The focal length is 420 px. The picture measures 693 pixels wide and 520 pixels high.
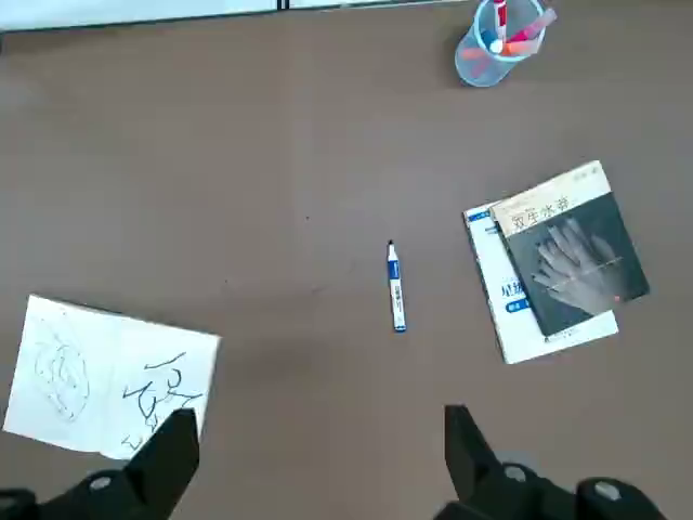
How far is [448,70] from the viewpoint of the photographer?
2.024ft

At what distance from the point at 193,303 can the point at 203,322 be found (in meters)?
0.031

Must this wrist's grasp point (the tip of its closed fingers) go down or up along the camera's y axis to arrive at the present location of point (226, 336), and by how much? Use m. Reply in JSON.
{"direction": "down", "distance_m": 0.057}

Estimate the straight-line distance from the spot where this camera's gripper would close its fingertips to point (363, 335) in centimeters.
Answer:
47.7

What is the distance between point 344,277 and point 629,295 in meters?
0.417

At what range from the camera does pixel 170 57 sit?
614 mm

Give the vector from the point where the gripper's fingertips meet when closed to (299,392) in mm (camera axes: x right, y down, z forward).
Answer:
(-64, 142, 475)

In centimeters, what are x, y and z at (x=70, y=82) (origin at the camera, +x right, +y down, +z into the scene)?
(-40.9, -26.4, 61.3)

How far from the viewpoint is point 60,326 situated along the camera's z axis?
0.618 metres

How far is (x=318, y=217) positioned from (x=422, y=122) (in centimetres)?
20.8

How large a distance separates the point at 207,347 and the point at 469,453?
573 mm

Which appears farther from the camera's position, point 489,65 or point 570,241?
point 570,241

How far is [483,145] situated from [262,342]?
0.441m

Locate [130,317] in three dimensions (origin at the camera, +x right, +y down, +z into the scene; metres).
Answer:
(-0.324, 0.083, 0.621)

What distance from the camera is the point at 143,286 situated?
0.624 m

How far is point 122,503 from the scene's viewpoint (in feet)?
0.289

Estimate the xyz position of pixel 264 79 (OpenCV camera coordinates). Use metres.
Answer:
(-0.123, -0.269, 0.615)

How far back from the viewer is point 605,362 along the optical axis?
24.83 inches

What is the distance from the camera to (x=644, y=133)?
0.619 metres

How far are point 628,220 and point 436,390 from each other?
0.384m

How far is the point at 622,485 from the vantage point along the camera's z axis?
8.8 cm

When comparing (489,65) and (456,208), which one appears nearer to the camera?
(489,65)

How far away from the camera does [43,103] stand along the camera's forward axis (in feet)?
2.014

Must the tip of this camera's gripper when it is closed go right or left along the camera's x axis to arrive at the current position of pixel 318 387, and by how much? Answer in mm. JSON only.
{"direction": "left", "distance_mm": 35}
